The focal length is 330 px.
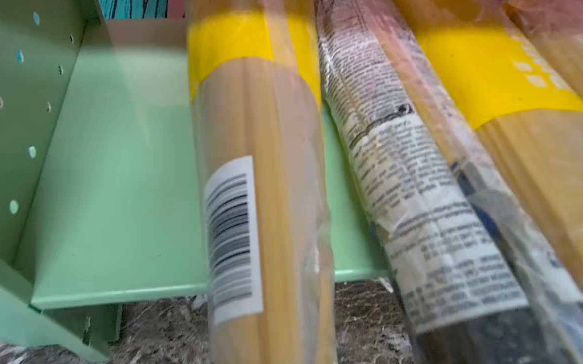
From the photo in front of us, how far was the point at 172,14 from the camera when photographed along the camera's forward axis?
37.8 centimetres

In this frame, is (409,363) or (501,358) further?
(409,363)

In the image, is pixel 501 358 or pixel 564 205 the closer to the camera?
pixel 501 358

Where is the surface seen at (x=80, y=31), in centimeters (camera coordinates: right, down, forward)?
(-14.5, -9.7, 21.8)

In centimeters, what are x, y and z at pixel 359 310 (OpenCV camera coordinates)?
(5.2, 9.5, 27.2)

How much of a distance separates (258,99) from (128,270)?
0.296 ft

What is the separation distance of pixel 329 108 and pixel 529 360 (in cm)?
14.1

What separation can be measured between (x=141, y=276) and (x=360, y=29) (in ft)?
0.561

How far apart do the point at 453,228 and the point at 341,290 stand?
16.8 cm

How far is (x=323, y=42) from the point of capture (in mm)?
207

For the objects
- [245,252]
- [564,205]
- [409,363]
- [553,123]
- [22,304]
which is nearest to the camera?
[245,252]

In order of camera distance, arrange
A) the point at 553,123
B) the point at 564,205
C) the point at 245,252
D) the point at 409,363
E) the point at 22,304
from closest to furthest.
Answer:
the point at 245,252 < the point at 22,304 < the point at 564,205 < the point at 553,123 < the point at 409,363

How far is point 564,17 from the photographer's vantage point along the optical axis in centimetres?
24.9

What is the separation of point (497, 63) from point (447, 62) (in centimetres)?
2.5

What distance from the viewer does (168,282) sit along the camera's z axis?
0.138 metres

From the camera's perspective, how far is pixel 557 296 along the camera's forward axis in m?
0.112

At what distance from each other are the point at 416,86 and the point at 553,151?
0.211 ft

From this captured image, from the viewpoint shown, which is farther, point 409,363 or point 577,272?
point 409,363

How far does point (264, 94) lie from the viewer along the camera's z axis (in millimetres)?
110

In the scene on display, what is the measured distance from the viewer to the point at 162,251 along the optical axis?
14.6 centimetres

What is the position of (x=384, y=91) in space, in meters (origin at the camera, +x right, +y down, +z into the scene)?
(0.044, -0.041, 0.170)

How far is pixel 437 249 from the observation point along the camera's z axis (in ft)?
0.407

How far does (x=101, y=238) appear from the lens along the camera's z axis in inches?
5.70
